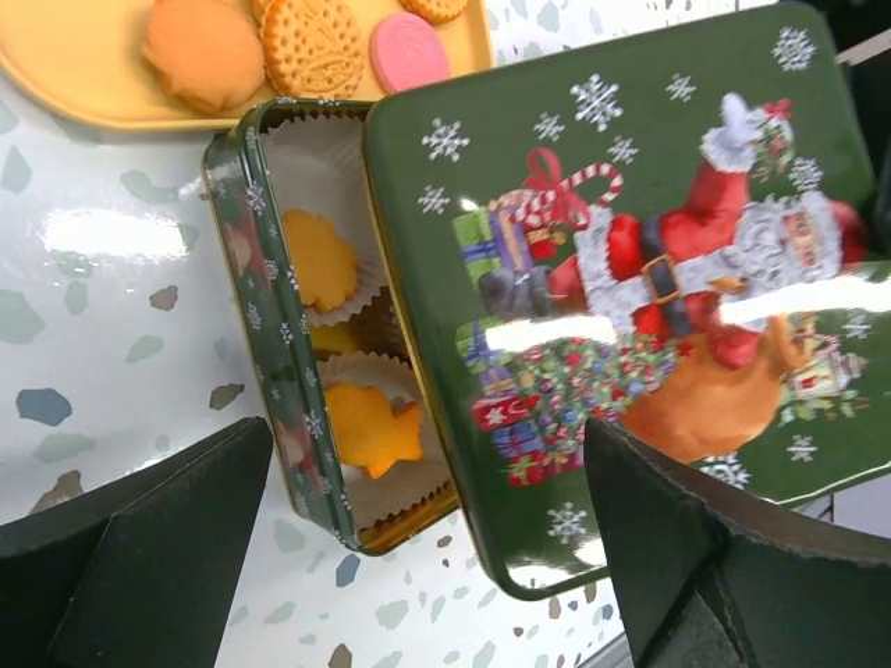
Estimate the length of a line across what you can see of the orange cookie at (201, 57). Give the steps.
Actual size ≈ 4.0 cm
Edge pixels: (144, 57), (262, 57)
Apparent size = 262 - 144 = 118 px
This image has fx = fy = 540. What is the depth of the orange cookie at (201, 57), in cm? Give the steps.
Depth = focal length × actual size / apparent size = 540 × 4.0 / 118 = 18.3 cm
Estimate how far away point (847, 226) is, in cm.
18.6
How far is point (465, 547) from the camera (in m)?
0.31
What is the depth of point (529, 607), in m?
0.35
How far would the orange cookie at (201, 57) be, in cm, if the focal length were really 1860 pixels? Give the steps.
Depth = focal length × actual size / apparent size = 1860 × 4.0 / 118 = 63.1 cm
